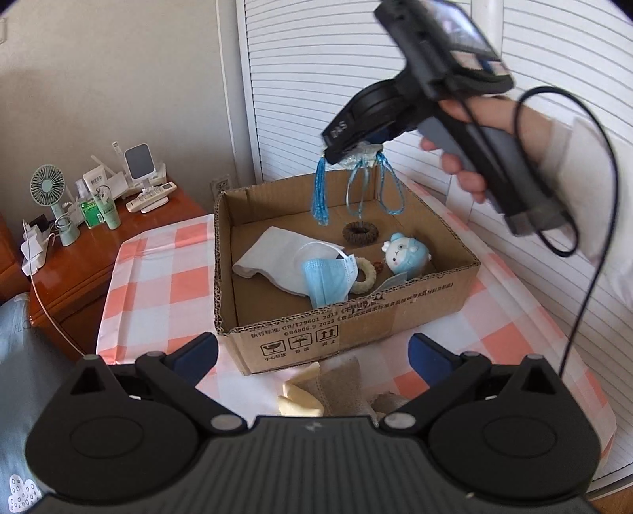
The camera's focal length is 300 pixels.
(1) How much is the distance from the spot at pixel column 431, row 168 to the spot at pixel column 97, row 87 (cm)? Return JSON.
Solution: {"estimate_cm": 91.6}
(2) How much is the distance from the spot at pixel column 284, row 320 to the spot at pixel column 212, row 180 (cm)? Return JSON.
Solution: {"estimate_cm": 93.9}
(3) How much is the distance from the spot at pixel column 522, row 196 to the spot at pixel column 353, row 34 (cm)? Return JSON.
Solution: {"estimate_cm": 55.1}
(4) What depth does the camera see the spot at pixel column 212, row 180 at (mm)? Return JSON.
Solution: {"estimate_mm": 1021}
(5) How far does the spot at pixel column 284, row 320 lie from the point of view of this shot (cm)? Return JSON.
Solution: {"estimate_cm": 22.7}
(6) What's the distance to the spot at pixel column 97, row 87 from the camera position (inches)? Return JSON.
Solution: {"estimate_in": 21.9}
